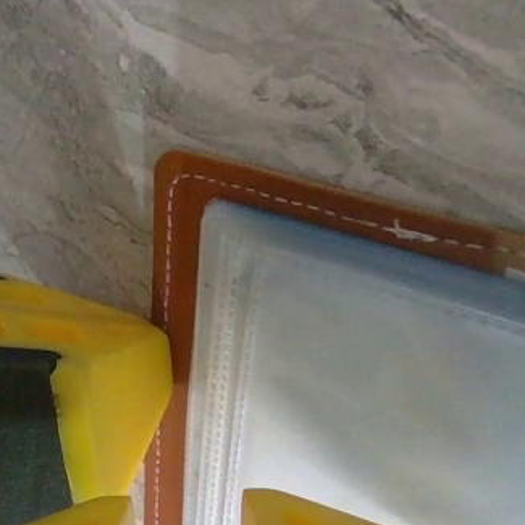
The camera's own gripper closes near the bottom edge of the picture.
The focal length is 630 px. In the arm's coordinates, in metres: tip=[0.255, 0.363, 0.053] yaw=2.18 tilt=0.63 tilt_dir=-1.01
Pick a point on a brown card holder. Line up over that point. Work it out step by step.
Brown card holder: at (191, 178)
Spot straight below the gripper: (269, 435)
Offset right in the picture ~ -0.021 m
Offset up in the picture ~ 0.042 m
Picture right, in the arm's axes = (cos(yaw), sin(yaw)) = (cos(2.18), sin(2.18)) = (-0.572, 0.820)
Picture up, in the arm's axes = (-sin(yaw), cos(yaw)) = (-0.820, -0.572)
Move = offset right * picture right + offset up * picture up = -0.021 * (-0.572, 0.820) + 0.042 * (-0.820, -0.572) = (-0.022, -0.041) m
Target = tip + move = (0.255, 0.363) + (-0.022, -0.041) = (0.233, 0.322) m
Distance to move = sqrt((-0.022)**2 + (-0.041)**2) = 0.047 m
Lined up before moving (within 0.02 m)? 0.047 >= 0.02, so no
